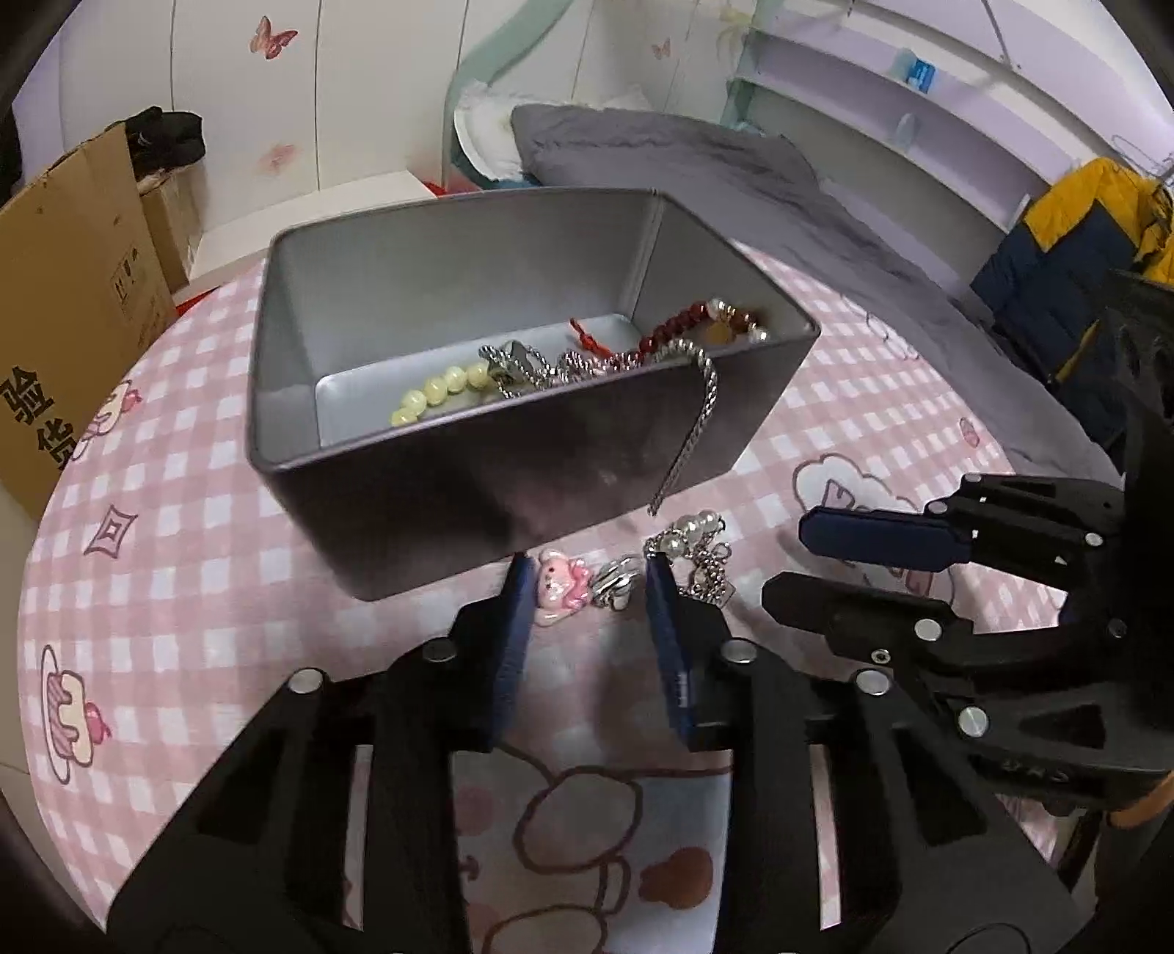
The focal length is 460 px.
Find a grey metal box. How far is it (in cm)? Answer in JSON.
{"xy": [368, 299], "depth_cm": 13.8}
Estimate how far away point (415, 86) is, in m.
0.852
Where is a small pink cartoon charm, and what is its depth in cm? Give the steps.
Position in the image: (564, 577)
Edge pixels: (562, 618), (566, 555)
Size in the image = √((566 − 562)² + (618 − 555)²) = 63 px
Physical size ≈ 1.8 cm
Distance = focal length × physical size / size in the image = 460 × 1.8 / 63 = 13.1 cm
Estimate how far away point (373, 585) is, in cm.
10.6
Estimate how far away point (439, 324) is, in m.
0.163
